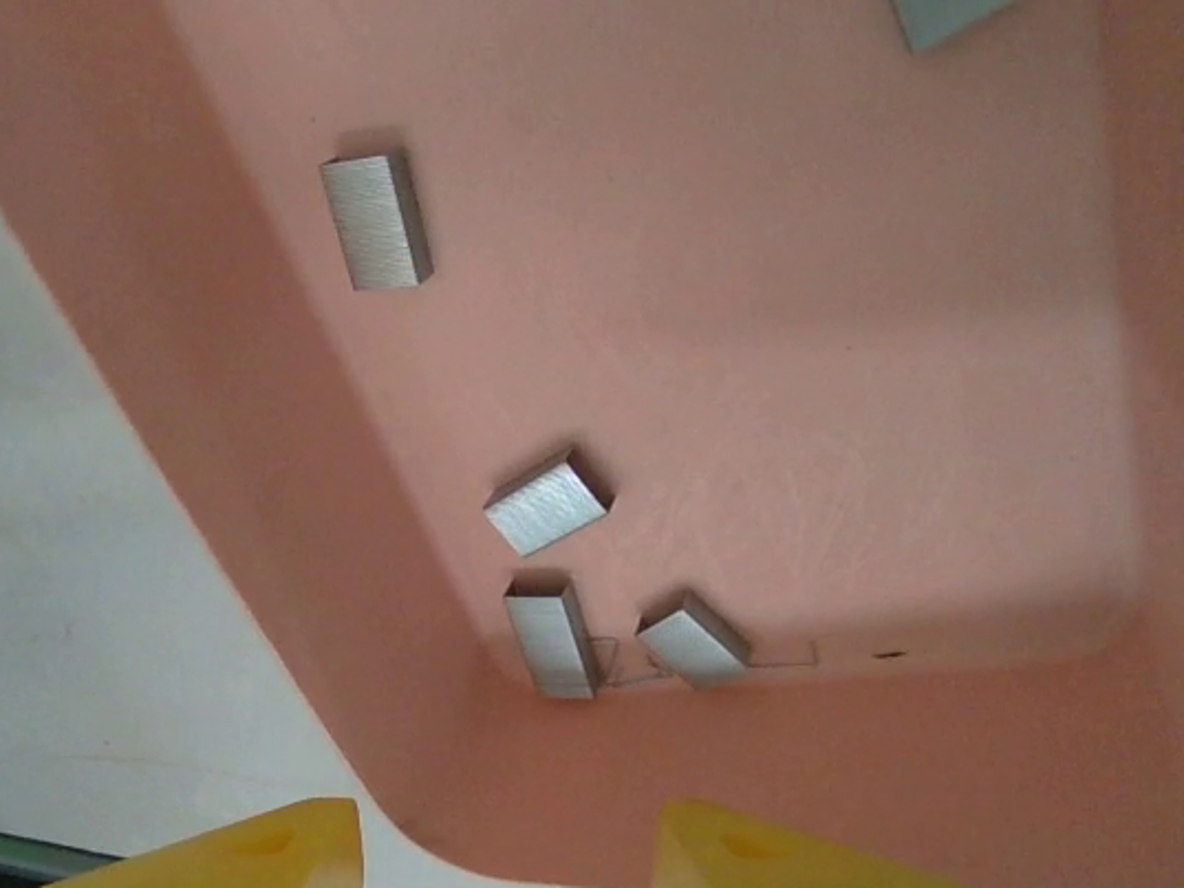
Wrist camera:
the staples width (real) = 13 mm
the staples observed depth = 153 mm
the staples at (547, 503) to the pink tray at (832, 331) dist = 54 mm
